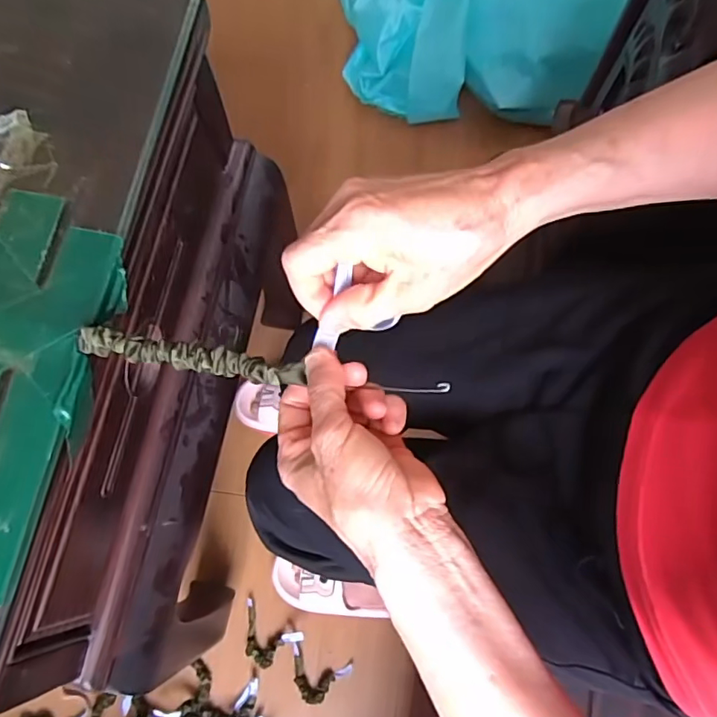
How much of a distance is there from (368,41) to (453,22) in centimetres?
15.4

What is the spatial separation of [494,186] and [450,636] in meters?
0.213

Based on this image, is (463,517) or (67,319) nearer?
(67,319)

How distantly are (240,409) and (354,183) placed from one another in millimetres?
685

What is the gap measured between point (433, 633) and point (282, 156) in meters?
1.141

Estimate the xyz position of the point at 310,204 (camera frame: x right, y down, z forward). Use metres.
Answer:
(-0.111, -0.340, 1.244)

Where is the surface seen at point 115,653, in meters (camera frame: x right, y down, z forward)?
(-0.218, 0.266, 0.445)

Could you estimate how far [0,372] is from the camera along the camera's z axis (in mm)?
340

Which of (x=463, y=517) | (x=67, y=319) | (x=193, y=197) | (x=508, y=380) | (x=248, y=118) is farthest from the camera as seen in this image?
(x=248, y=118)

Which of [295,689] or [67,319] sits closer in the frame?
[67,319]

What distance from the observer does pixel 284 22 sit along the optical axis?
1140mm

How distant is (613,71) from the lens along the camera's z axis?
1.723 ft

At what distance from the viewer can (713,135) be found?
0.893ft

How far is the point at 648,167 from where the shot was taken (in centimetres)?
27.2

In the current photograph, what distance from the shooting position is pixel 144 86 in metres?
0.417

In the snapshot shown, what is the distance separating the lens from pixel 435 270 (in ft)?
0.882

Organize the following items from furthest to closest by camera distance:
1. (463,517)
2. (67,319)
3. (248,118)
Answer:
(248,118), (463,517), (67,319)

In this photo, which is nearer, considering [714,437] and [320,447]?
[320,447]

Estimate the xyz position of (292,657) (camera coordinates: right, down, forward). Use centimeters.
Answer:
(-10.6, 47.9, 79.5)

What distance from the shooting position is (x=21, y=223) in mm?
375

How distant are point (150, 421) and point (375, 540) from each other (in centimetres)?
32.1

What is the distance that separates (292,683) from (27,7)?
86.3cm

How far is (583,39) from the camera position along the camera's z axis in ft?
3.147
